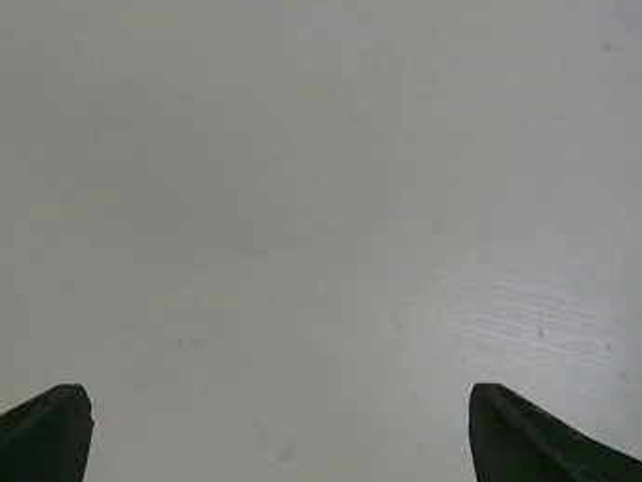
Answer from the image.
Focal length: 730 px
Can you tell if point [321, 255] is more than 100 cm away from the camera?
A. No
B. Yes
A
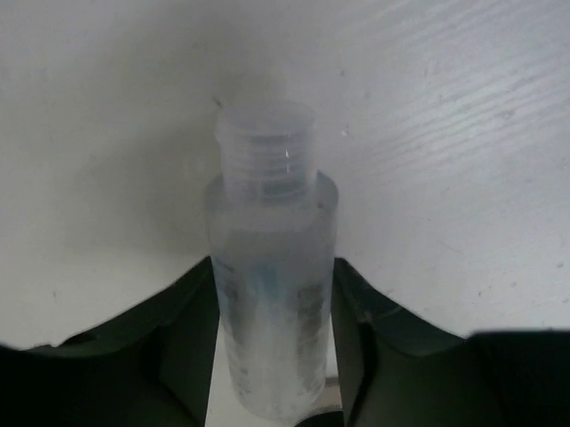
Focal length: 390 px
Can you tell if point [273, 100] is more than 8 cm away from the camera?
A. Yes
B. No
A
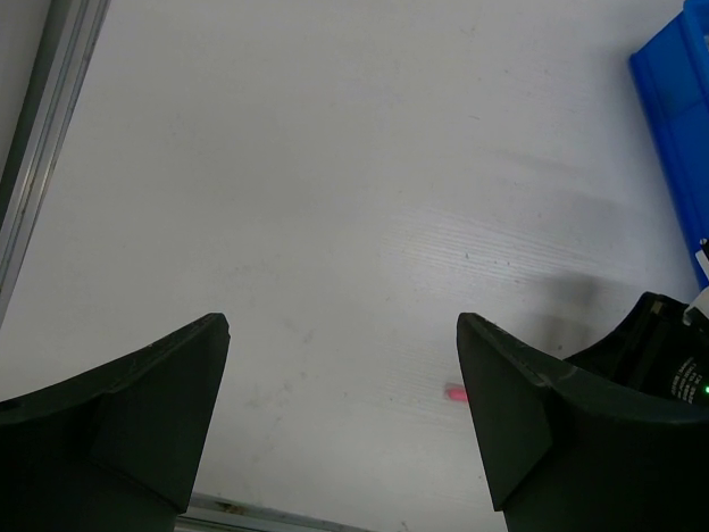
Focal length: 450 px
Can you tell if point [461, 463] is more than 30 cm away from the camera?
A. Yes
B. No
A
